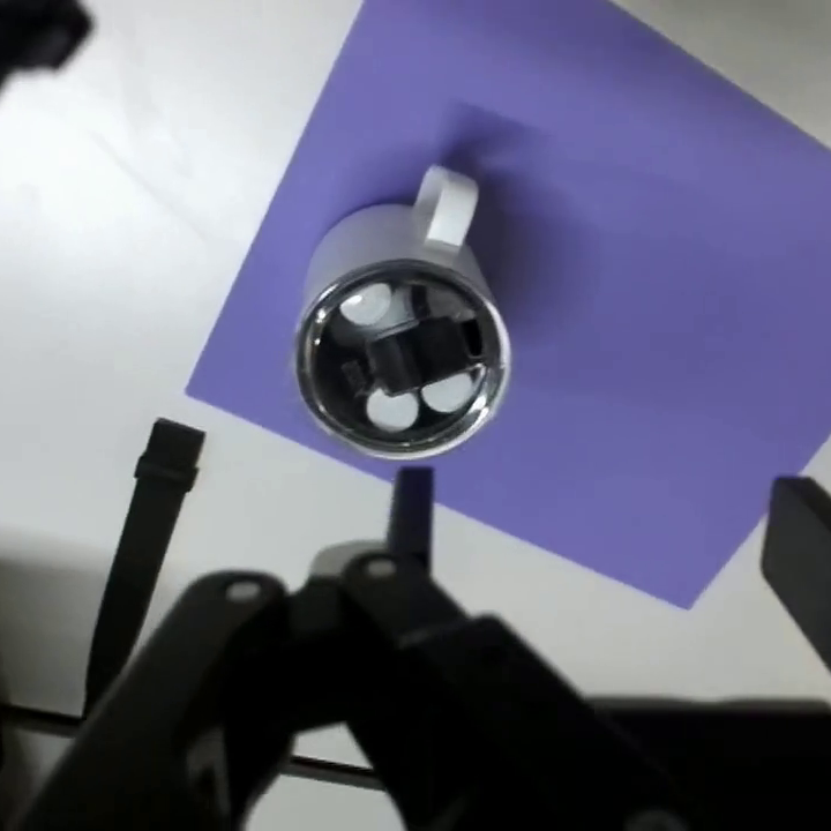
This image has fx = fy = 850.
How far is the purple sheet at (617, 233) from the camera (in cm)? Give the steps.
Physical size ≈ 26.0 cm
Endpoints: (485, 521), (697, 61)
Size in the image = √((697 − 485)² + (521 − 61)²) = 507 px
Distance = focal length × physical size ÷ size in the image = 850 × 26.0 ÷ 507 = 43.6 cm
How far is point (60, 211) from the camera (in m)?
0.390
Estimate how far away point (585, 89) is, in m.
0.386
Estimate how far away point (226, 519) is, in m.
0.471
